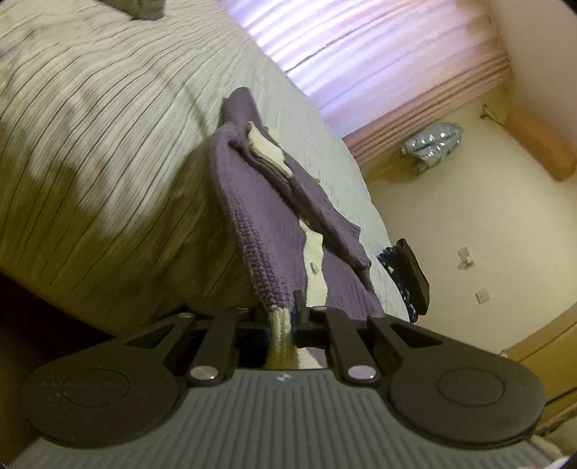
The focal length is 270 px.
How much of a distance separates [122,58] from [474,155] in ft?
8.93

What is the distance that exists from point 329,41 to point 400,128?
1.03 meters

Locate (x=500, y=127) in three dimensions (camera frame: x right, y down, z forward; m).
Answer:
(2.150, -0.993, 1.899)

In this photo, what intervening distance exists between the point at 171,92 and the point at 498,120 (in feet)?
9.75

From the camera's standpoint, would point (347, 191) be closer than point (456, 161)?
Yes

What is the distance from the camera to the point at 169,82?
0.932 ft

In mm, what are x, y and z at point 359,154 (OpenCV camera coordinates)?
(689, -677, 2380)

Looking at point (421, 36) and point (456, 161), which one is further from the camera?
point (456, 161)

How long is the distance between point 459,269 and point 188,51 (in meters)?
2.15

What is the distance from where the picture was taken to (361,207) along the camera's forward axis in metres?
1.09

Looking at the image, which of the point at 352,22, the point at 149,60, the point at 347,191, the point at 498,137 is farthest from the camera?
the point at 498,137

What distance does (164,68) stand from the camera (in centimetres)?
28.6

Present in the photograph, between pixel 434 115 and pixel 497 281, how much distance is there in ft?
5.17

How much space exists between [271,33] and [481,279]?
7.830 ft

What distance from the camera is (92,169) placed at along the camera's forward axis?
0.15 metres

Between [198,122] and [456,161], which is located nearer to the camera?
[198,122]

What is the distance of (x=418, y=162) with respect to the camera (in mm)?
2269

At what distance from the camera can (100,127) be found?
15.5 cm

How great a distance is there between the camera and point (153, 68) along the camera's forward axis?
265 millimetres

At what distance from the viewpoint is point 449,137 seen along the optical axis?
6.688ft

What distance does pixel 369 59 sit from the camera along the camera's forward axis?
1.74m

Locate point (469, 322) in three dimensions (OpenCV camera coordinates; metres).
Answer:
(1.327, 0.689, 1.503)

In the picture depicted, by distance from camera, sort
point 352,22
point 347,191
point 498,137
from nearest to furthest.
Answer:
point 347,191
point 352,22
point 498,137
